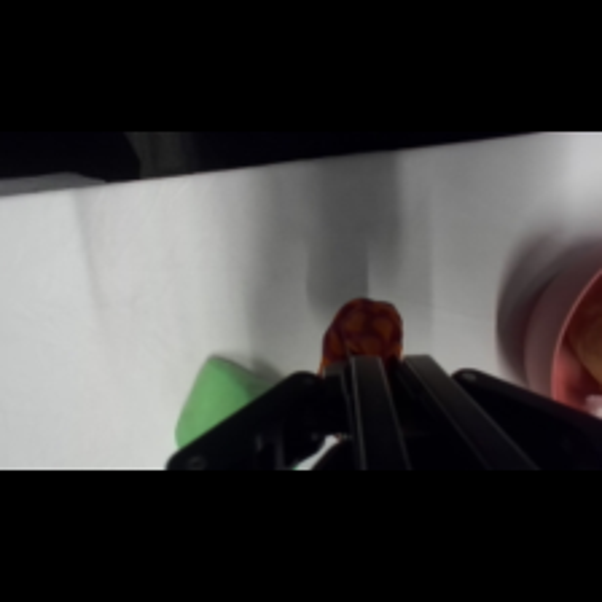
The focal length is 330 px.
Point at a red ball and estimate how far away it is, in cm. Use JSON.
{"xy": [364, 331], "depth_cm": 14.3}
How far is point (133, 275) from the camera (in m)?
0.24
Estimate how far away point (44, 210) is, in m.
0.23
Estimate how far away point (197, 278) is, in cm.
24.3
